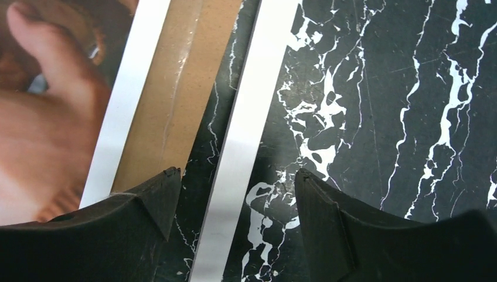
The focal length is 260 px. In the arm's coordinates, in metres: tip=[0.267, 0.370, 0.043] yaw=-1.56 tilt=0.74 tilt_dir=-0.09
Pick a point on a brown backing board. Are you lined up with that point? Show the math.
Brown backing board: at (176, 100)
Spot straight below the gripper: (233, 164)
Gap right in the picture ≈ -0.036 m
Gap up in the picture ≈ 0.042 m
Picture right, in the arm's axes = (cos(yaw), sin(yaw)) = (cos(-1.56), sin(-1.56)) = (0.011, -1.000)
Picture up, in the arm's axes = (-sin(yaw), cos(yaw)) = (1.000, 0.011)
Move = gap right × picture right + gap up × picture up = -0.036 × (0.011, -1.000) + 0.042 × (1.000, 0.011) = (0.042, 0.036) m
New position = tip + move = (0.267, 0.370) + (0.042, 0.036) = (0.309, 0.406) m
Distance to move = √(0.042² + 0.036²) = 0.055 m
Lined up (within 0.02 m)? 0.055 ≥ 0.02, so no
